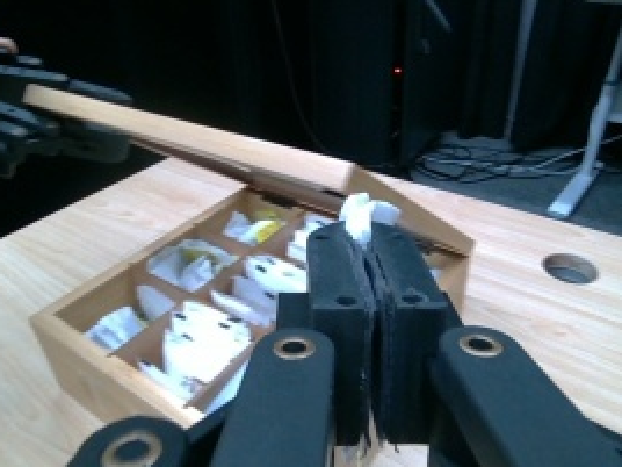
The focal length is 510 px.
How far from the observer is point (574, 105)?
82.43 inches

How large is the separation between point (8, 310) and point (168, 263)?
17.8 centimetres

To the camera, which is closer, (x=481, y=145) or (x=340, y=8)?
(x=340, y=8)

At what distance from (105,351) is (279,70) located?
1.480 metres

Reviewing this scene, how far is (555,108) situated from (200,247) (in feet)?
6.934

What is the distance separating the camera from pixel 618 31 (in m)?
1.827

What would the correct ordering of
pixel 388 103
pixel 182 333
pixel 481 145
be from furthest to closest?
pixel 481 145, pixel 388 103, pixel 182 333

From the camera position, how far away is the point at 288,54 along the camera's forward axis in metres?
1.666

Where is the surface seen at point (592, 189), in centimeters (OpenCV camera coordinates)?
(108.8, -17.1, 193.2)

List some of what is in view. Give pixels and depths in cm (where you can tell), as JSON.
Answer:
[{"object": "white tea bag", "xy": [356, 214]}, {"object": "box", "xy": [87, 368], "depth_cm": 32.4}, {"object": "lid", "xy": [205, 145], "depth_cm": 23.5}]

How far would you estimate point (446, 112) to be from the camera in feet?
7.482

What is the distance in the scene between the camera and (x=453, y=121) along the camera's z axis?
2374 millimetres

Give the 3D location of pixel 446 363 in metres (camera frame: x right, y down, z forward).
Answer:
(0.018, 0.017, 0.068)

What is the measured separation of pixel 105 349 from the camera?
1.044 feet

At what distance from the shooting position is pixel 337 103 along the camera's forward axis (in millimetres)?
1788

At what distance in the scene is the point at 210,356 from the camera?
31.6 cm

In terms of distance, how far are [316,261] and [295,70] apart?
5.665ft

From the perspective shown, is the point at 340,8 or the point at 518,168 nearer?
the point at 340,8
